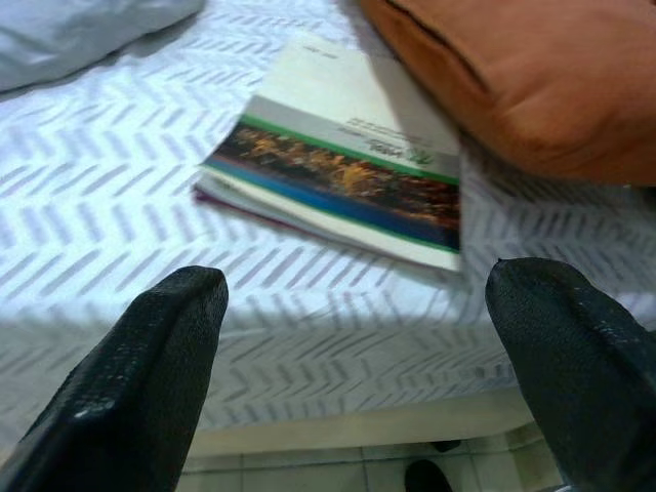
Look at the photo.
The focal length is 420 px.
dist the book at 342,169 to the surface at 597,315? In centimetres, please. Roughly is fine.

Approx. 28 centimetres.

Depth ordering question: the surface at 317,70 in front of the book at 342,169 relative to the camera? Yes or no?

No.

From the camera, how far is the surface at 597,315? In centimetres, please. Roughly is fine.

Approx. 7 centimetres.

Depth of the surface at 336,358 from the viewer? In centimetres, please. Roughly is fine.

Approx. 31 centimetres.

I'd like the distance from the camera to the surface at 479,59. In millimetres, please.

Approx. 297 millimetres.

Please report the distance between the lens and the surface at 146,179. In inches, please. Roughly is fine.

Approx. 12 inches.

